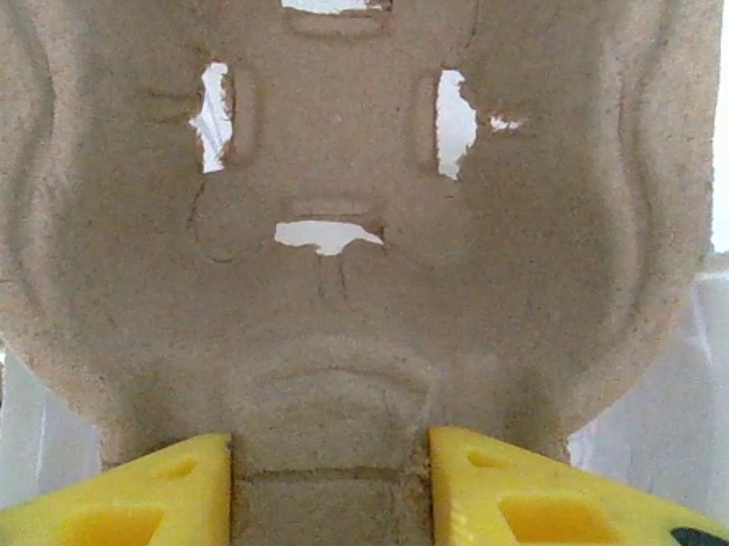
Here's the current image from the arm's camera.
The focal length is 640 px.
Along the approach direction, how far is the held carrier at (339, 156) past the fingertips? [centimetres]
Around 3.2cm to go.

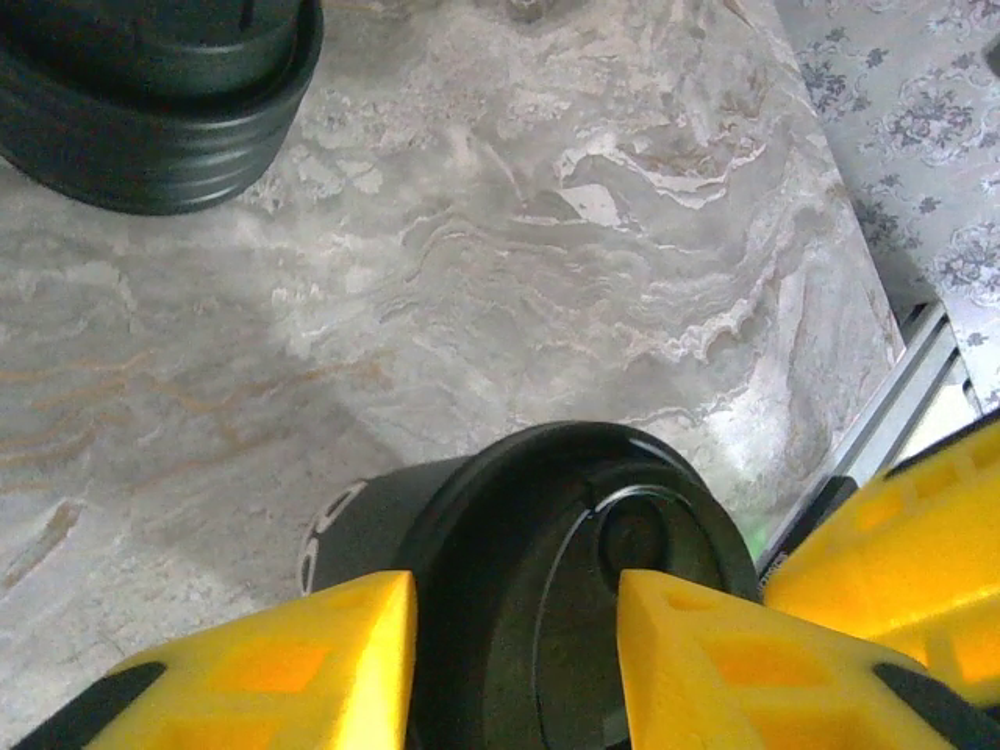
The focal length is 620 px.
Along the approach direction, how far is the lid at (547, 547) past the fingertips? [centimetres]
Around 0.9cm to go.

